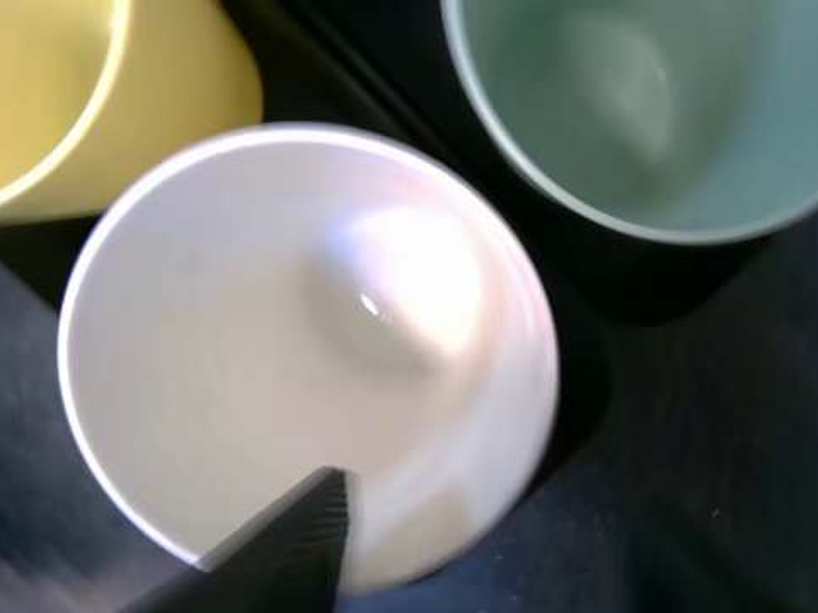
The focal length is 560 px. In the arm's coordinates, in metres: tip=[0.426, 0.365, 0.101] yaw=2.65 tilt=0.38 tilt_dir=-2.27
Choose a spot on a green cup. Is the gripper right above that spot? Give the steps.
Green cup: at (691, 116)
Where the gripper would land: (470, 394)
Error right in the image ~ 0.059 m
Error up in the image ~ 0.081 m
Image right, in the arm's axes = (cos(yaw), sin(yaw)) = (cos(2.65), sin(2.65)) = (-0.882, 0.472)
Image up, in the arm's axes = (-sin(yaw), cos(yaw)) = (-0.472, -0.882)
Move = error right * image right + error up * image up = 0.059 * (-0.882, 0.472) + 0.081 * (-0.472, -0.882) = (-0.090, -0.044) m
New position = tip + move = (0.426, 0.365) + (-0.090, -0.044) = (0.336, 0.321) m
Distance to move = sqrt((-0.090)**2 + (-0.044)**2) = 0.100 m
Lined up (within 0.02 m)? 0.100 >= 0.02, so no
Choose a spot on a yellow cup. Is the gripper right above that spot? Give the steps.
Yellow cup: at (82, 133)
Where the gripper would land: (470, 394)
Error right in the image ~ -0.059 m
Error up in the image ~ 0.060 m
Image right, in the arm's axes = (cos(yaw), sin(yaw)) = (cos(2.65), sin(2.65)) = (-0.882, 0.472)
Image up, in the arm's axes = (-sin(yaw), cos(yaw)) = (-0.472, -0.882)
Move = error right * image right + error up * image up = -0.059 * (-0.882, 0.472) + 0.060 * (-0.472, -0.882) = (0.024, -0.081) m
New position = tip + move = (0.426, 0.365) + (0.024, -0.081) = (0.450, 0.284) m
Distance to move = sqrt(0.024**2 + (-0.081)**2) = 0.084 m
Lined up (within 0.02 m)? 0.084 >= 0.02, so no
